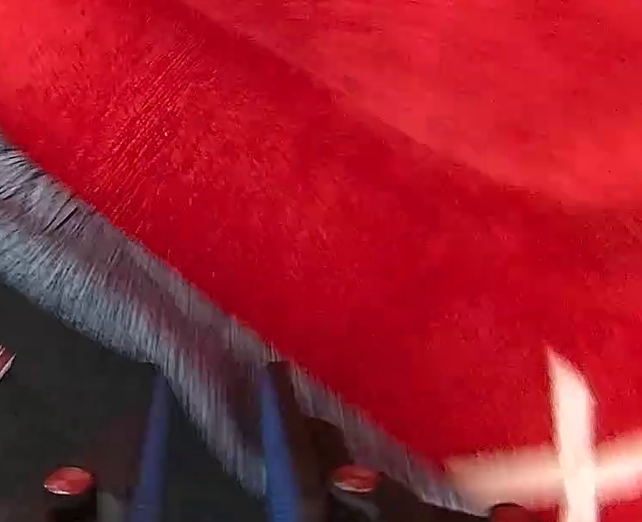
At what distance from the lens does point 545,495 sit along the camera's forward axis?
13.5 cm

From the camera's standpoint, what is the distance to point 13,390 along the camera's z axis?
0.442 ft

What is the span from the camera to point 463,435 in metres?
0.140

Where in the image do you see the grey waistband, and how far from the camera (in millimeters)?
(17,213), 146 millimeters

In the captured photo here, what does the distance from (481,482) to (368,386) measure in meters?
0.044

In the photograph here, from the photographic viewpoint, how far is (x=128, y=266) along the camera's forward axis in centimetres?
14.7

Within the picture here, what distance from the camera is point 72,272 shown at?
143 mm

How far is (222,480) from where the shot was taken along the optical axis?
135 mm

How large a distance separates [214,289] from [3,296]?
68mm

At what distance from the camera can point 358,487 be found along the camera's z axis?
3.10 inches

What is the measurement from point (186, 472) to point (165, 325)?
0.042 metres

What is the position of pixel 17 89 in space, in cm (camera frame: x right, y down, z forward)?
(-10.9, -6.4, 16.2)

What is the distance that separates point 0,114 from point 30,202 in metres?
0.045

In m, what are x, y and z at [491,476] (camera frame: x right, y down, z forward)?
(0.051, 0.060, 0.137)

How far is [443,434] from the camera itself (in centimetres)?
14.0
